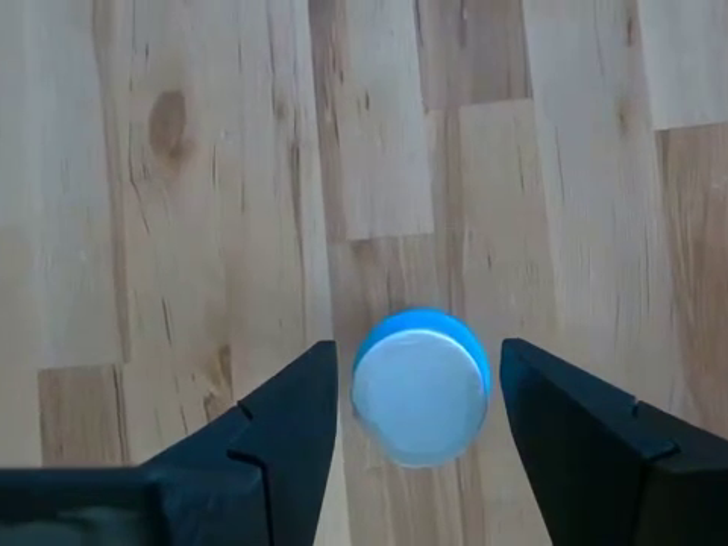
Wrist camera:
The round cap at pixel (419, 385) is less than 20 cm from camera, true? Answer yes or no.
Yes.
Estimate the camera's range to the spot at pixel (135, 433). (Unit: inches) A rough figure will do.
8
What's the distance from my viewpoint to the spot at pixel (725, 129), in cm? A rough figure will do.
18
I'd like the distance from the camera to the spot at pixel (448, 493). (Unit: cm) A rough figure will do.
19
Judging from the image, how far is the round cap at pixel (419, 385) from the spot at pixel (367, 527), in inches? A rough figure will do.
5
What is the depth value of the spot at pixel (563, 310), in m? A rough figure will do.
0.19
